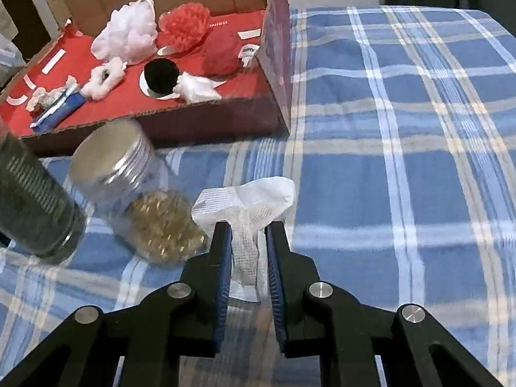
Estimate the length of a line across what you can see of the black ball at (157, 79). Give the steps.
Physical span ≈ 3.5 cm
Edges: (152, 91), (168, 59)
Span in the image = sqrt((168 - 152)^2 + (91 - 59)^2) = 36 px
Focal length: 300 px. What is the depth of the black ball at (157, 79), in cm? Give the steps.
Distance = focal length * physical span / span in the image = 300 * 3.5 / 36 = 29.2 cm
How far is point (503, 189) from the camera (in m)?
0.133
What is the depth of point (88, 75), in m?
0.389
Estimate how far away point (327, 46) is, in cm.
28.0
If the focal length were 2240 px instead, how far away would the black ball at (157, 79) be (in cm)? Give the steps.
Distance = focal length * physical span / span in the image = 2240 * 3.5 / 36 = 217.8 cm
